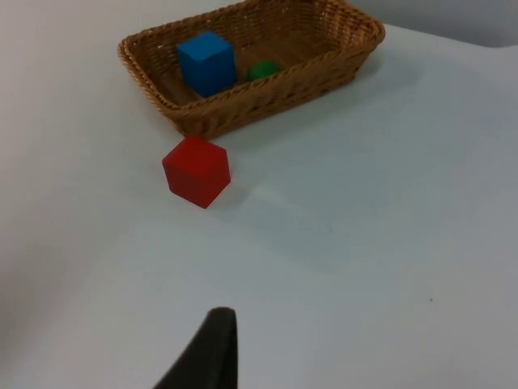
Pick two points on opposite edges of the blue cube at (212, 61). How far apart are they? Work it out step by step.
Physical span ≈ 7.1 cm
Edges: (182, 73), (233, 53)
Span in the image = √((233 - 182)² + (73 - 53)²) = 55 px
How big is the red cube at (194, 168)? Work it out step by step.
Physical span ≈ 7.0 cm
Edges: (168, 155), (226, 185)
Span in the image = √((226 - 168)² + (185 - 155)²) = 65 px
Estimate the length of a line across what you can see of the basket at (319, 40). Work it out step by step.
Physical span ≈ 30.0 cm
Edges: (145, 93), (381, 25)
Span in the image = √((381 - 145)² + (93 - 25)²) = 246 px
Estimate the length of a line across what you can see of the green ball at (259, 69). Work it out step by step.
Physical span ≈ 3.7 cm
Edges: (247, 73), (276, 65)
Span in the image = √((276 - 247)² + (73 - 65)²) = 30 px
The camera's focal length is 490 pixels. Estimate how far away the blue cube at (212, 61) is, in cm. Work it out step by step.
Depth = focal length × physical span / span in the image = 490 × 7.1 / 55 = 63.3 cm
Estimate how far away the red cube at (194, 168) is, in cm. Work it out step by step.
Depth = focal length × physical span / span in the image = 490 × 7.0 / 65 = 52.8 cm
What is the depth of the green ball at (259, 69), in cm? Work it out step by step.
Depth = focal length × physical span / span in the image = 490 × 3.7 / 30 = 60.4 cm
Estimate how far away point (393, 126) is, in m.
0.589
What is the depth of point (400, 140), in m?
0.572
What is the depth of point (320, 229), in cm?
49.5
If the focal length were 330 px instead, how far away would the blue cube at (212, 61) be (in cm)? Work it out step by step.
Depth = focal length × physical span / span in the image = 330 × 7.1 / 55 = 42.6 cm
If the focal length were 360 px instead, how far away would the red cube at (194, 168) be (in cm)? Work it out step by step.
Depth = focal length × physical span / span in the image = 360 × 7.0 / 65 = 38.8 cm
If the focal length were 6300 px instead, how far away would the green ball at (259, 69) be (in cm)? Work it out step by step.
Depth = focal length × physical span / span in the image = 6300 × 3.7 / 30 = 777.0 cm
